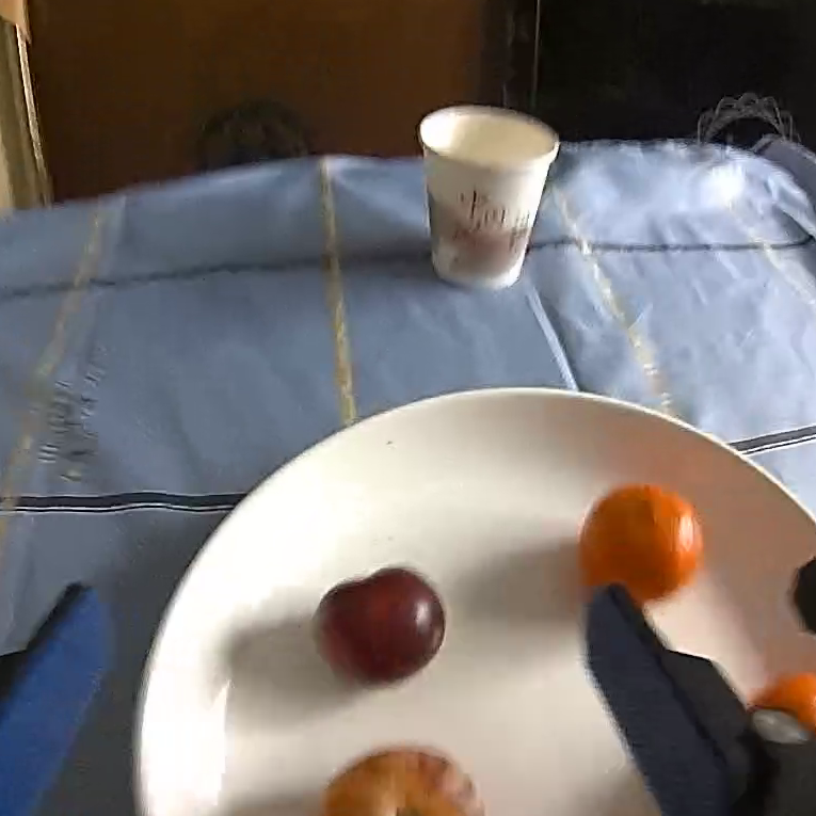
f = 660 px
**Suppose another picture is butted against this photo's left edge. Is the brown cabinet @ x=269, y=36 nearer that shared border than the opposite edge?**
yes

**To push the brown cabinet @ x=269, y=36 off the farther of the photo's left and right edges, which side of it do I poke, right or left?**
left

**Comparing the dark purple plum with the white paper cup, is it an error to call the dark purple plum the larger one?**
yes

